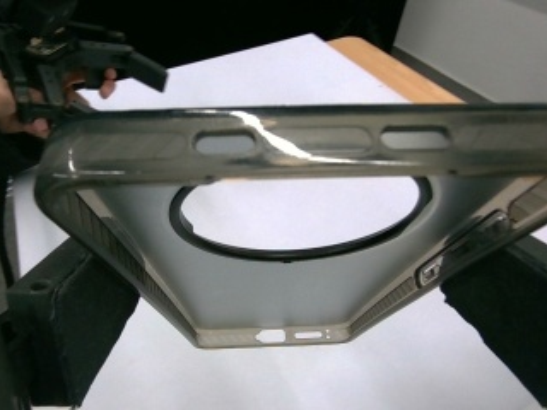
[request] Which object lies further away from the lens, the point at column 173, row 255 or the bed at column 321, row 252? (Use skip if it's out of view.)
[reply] skip
[request] Distance of the point at column 260, row 77 relative to the point at column 479, row 46?
[reply] Approximately 1.291 meters
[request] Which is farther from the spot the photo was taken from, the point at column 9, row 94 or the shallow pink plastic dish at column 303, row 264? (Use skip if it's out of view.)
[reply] skip
[request] Where along the depth axis is the smoky translucent phone case at column 282, row 142, counting from the camera? (Use skip if it's out of view.)
[reply] Approximately 0.047 meters
